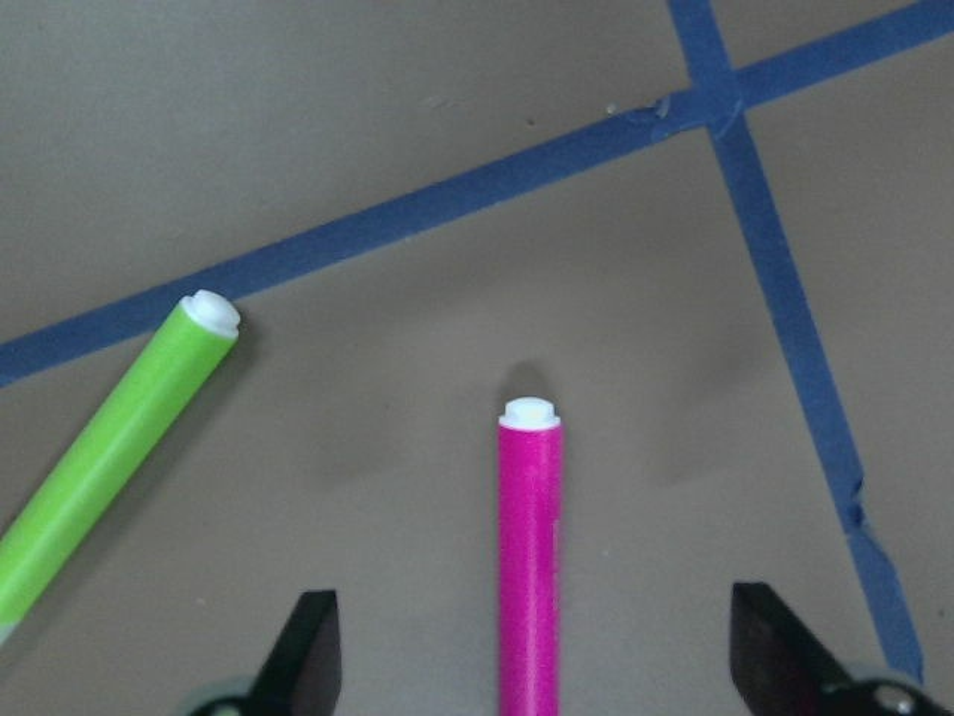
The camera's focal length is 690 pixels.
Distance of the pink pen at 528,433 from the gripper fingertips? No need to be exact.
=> 4 centimetres in a straight line.
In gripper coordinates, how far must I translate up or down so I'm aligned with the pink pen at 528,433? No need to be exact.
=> The gripper should go 4 centimetres up.
